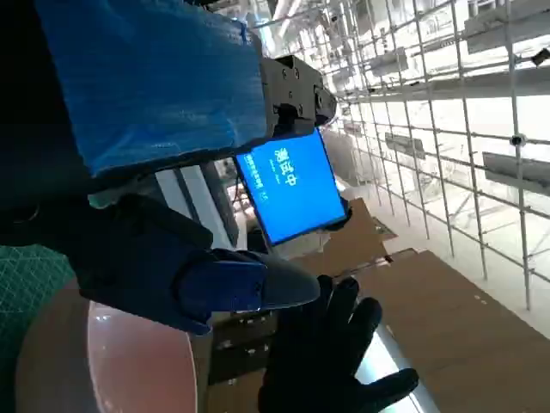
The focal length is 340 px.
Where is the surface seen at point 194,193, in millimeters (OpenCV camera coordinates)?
(-267, -52, 1140)

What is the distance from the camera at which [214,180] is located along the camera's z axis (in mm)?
1279

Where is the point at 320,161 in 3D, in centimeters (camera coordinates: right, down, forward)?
(18.8, -18.9, 135.1)

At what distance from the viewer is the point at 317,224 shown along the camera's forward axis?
1.410 m

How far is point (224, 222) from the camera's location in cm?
128.7

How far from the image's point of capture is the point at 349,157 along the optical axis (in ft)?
20.931

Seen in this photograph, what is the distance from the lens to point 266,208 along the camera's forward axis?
135.0 centimetres

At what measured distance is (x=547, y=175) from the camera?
2.948 metres

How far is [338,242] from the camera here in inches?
151.81

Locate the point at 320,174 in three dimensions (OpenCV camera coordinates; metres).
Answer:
(0.190, -0.139, 1.364)

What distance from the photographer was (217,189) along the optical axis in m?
1.282

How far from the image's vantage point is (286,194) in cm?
135.4
